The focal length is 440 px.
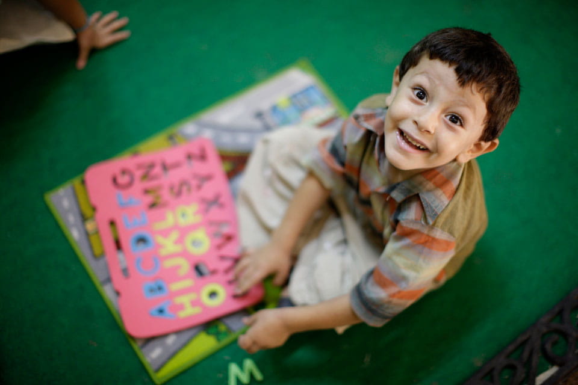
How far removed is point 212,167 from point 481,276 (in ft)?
2.09

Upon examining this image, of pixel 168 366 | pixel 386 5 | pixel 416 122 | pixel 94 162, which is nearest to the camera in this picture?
pixel 416 122

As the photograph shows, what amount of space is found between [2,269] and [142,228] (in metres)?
0.30

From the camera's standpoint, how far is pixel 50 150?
103 centimetres

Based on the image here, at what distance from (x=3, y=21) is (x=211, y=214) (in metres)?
0.59

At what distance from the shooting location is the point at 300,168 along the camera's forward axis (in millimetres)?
925

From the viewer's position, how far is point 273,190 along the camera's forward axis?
0.95 meters

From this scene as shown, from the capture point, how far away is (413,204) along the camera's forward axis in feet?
2.13

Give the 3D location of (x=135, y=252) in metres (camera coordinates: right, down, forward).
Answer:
(-0.32, 0.12, 0.92)

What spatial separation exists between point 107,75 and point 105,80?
2 cm

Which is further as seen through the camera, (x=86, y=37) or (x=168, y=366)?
(x=86, y=37)

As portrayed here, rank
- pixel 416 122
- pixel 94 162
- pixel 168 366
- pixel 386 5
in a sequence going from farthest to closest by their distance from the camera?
pixel 386 5, pixel 94 162, pixel 168 366, pixel 416 122

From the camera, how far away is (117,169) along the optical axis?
98cm

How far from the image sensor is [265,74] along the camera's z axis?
1129 millimetres

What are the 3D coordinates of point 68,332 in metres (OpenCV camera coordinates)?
(-0.44, 0.28, 0.89)

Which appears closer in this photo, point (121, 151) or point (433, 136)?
point (433, 136)

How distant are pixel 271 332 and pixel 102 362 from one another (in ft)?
1.15

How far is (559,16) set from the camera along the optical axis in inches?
48.1

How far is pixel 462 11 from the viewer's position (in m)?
1.21

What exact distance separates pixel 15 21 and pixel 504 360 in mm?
1226

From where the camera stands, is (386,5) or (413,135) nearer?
(413,135)

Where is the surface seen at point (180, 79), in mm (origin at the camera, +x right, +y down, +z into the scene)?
(-273, -284, 1117)

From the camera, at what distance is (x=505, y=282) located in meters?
0.96
